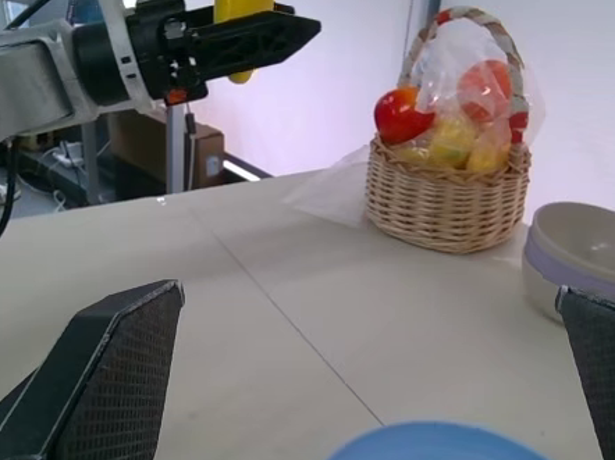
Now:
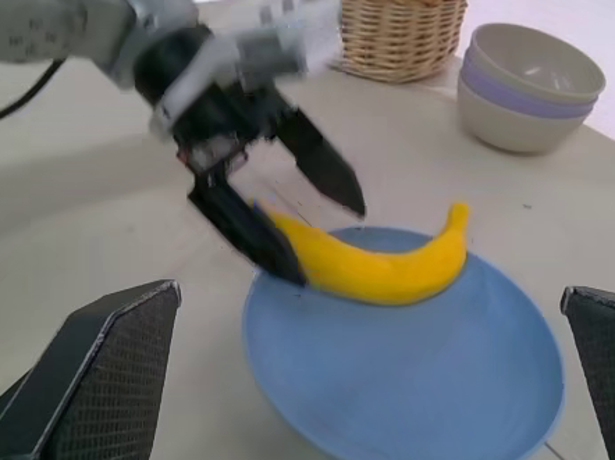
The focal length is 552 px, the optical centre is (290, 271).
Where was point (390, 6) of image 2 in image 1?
[452, 186]
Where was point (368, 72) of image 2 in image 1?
[433, 245]
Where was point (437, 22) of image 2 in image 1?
[500, 199]
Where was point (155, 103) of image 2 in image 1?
moved
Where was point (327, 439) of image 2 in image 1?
out of view
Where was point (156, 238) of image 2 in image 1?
[219, 417]
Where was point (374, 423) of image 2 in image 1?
out of view
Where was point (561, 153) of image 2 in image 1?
out of view
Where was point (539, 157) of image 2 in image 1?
hidden
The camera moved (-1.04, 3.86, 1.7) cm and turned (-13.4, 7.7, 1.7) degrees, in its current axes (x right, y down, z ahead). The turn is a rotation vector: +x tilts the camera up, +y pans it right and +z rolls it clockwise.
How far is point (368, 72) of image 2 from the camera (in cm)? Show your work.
Match in image 1: (433, 245)
Lens distortion: small
Without the rotation = (433, 245) rotated by (13.4, -7.7, -1.7) degrees = (357, 111)
Parallax in y = 111 - 72 = 39 px
Pixels from centre = 111 - 271 = -160 px
Depth = (focal length * move down - pixels from centre * move ahead) / parallax = (552 * 3.86 - (-160) * 1.7) / 39 = (2130.72 - (-272)) / 39 = 2402.72 / 39 = 61.6 cm
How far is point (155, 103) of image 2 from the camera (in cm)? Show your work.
Match in image 1: it moved, so can't triangulate
Estimated depth ≈ 27.8 cm
